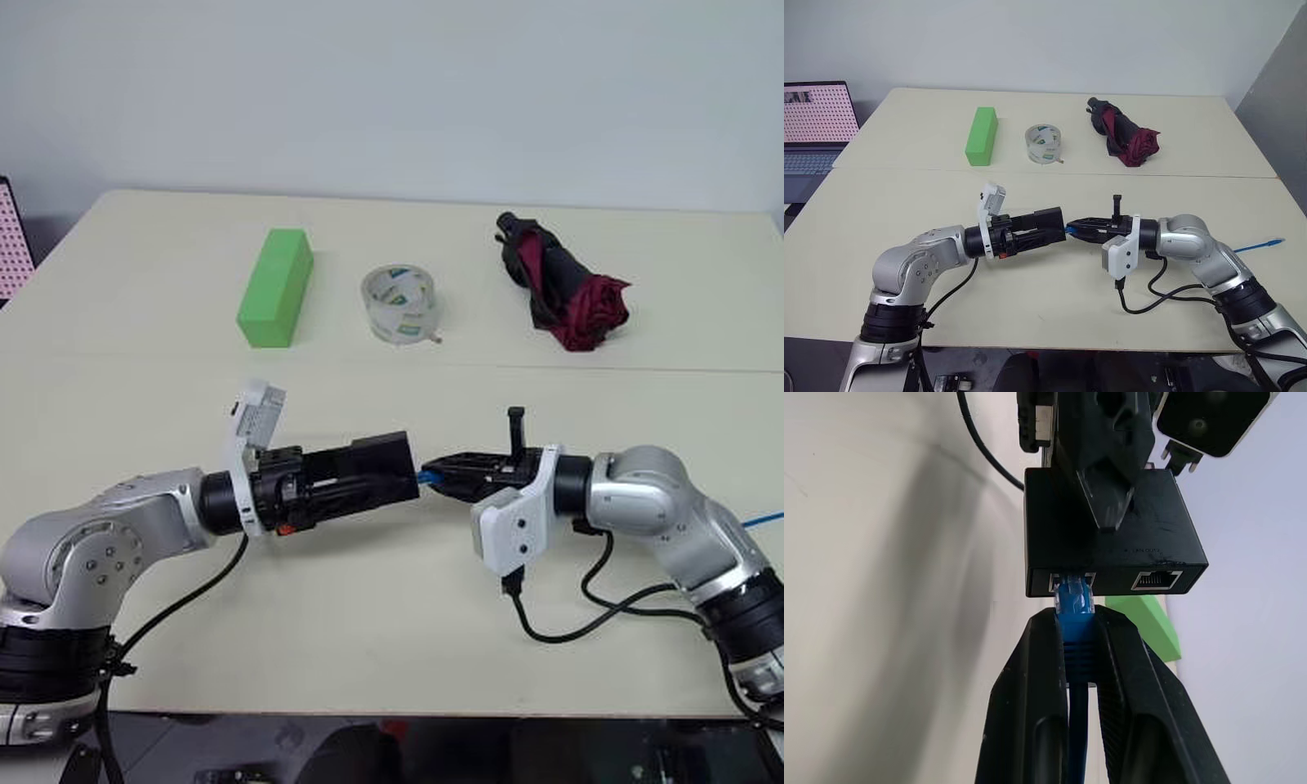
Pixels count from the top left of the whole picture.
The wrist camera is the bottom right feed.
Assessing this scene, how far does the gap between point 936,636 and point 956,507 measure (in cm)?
9.6

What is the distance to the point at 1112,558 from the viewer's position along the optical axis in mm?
106

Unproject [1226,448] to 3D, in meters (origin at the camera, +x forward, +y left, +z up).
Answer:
(0.151, -0.088, 0.067)

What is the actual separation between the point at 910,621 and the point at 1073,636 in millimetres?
106

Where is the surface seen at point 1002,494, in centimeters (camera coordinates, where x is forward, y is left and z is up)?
(27.9, 3.3, 8.1)

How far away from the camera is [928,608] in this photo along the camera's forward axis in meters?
0.17

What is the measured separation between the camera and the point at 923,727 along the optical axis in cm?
14.9

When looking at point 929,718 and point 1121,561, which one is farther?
point 929,718

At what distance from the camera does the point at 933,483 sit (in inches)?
8.26

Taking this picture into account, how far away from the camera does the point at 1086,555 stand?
0.347 feet

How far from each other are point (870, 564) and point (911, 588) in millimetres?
25

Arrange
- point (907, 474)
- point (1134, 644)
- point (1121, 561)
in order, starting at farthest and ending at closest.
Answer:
point (907, 474) > point (1121, 561) > point (1134, 644)

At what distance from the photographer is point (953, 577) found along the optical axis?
7.93 inches

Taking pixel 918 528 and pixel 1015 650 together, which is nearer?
pixel 1015 650

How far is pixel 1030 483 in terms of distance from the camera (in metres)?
0.12

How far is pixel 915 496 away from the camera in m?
0.19

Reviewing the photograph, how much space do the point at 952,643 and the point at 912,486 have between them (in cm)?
9.7
